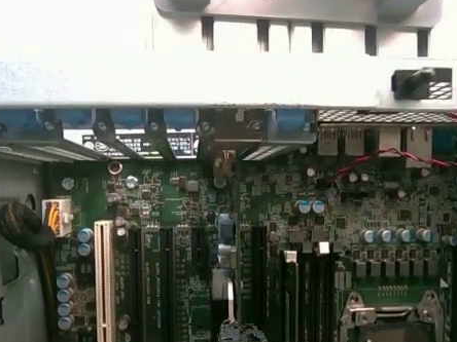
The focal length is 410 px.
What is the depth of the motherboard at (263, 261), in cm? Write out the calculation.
True span ≈ 27.5 cm
Endpoints: (56, 254), (452, 269)
Span in the image = √((452 - 56)² + (269 - 254)²) = 396 px
Distance from the camera = focal length × true span / span in the image = 410 × 27.5 / 396 = 28.5 cm
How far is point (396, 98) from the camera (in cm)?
12.6
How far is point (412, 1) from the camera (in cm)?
27.6
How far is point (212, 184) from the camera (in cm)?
27.3
